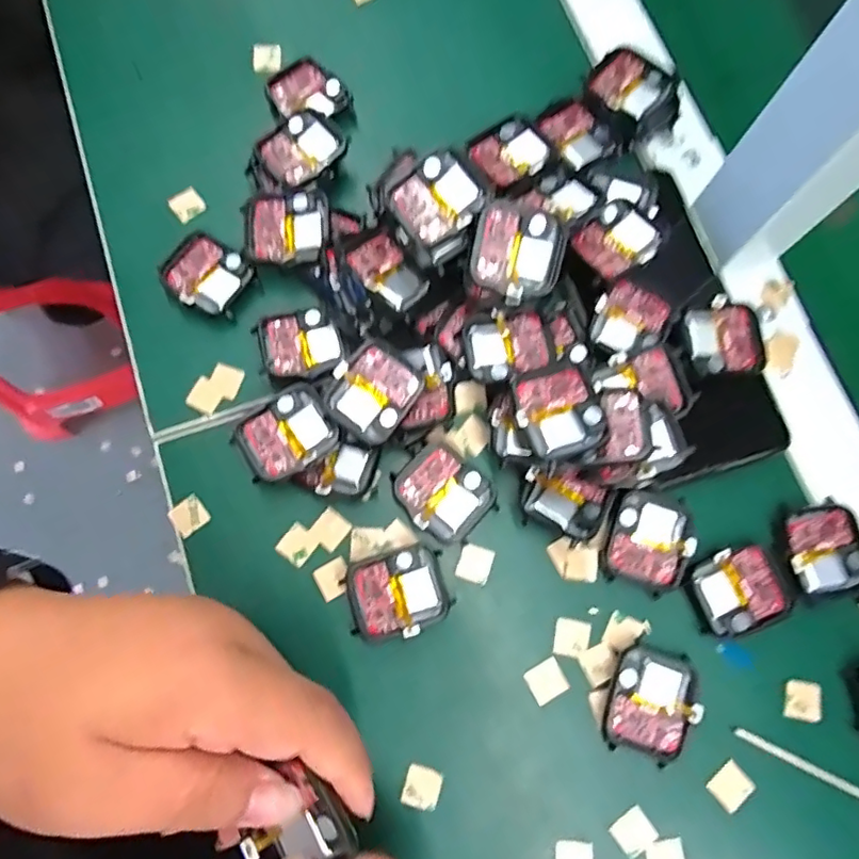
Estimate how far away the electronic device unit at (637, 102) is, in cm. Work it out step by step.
Edges: (604, 57), (669, 130)
Real size: about 5.3 cm
Size in pixels = sqrt((669 - 604)^2 + (130 - 57)^2) = 98 px
Focal length: about 600 px
Depth = focal length * real size / size in pixels = 600 * 5.3 / 98 = 32.4 cm
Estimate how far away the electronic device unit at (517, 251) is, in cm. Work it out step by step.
Edges: (517, 200), (517, 305)
Real size: about 4.8 cm
Size in pixels = 305 - 200 = 105 px
Depth = focal length * real size / size in pixels = 600 * 4.8 / 105 = 27.4 cm
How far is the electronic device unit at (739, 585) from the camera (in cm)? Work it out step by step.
Edges: (696, 612), (779, 571)
Real size: about 4.3 cm
Size in pixels = sqrt((779 - 696)^2 + (612 - 571)^2) = 93 px
Depth = focal length * real size / size in pixels = 600 * 4.3 / 93 = 27.7 cm
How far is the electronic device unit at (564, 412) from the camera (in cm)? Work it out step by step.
Edges: (543, 368), (573, 458)
Real size: about 4.2 cm
Size in pixels = sqrt((573 - 543)^2 + (458 - 368)^2) = 95 px
Depth = focal length * real size / size in pixels = 600 * 4.2 / 95 = 26.5 cm
